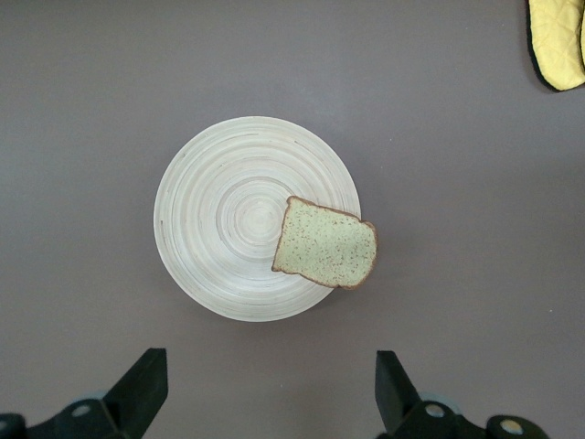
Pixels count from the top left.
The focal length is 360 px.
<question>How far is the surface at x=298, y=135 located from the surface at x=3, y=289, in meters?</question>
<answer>0.518 m.</answer>
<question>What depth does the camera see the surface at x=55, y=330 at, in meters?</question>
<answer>0.562 m.</answer>
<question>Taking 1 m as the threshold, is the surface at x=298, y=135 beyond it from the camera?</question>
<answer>No.</answer>
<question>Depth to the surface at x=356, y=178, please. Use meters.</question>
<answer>0.536 m.</answer>
